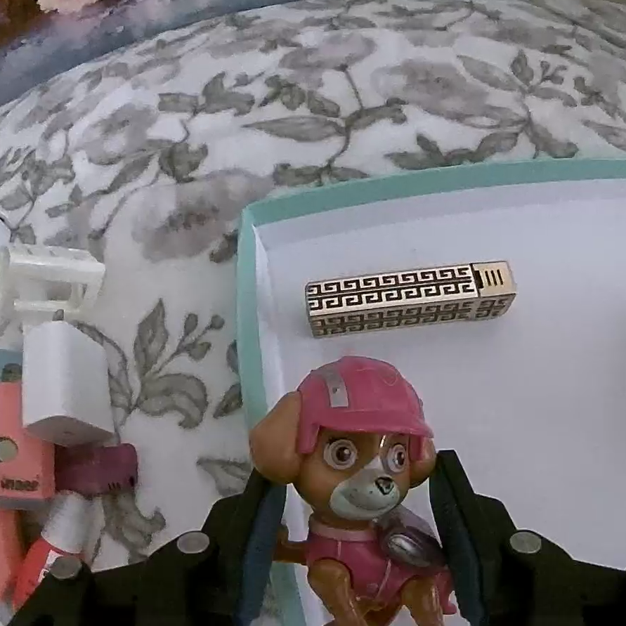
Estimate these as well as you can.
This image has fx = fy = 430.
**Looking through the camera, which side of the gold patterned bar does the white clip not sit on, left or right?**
right

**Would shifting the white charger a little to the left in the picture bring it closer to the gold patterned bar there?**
no

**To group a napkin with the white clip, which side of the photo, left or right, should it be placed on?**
left

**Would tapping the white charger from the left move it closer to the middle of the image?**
yes

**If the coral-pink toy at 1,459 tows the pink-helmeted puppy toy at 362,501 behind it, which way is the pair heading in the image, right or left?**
left

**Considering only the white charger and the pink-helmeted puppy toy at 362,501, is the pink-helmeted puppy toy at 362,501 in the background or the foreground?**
the foreground

